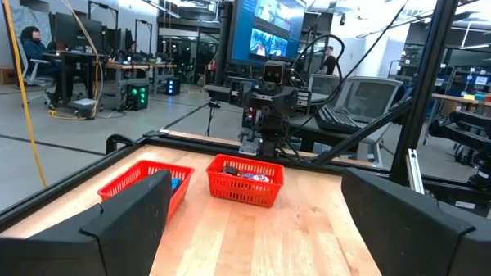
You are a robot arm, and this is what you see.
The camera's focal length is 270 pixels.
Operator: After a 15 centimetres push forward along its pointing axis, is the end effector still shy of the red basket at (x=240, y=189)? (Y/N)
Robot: Y
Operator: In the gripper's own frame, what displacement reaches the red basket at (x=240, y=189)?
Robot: right by 0.7 centimetres / down by 23.0 centimetres / forward by 35.5 centimetres
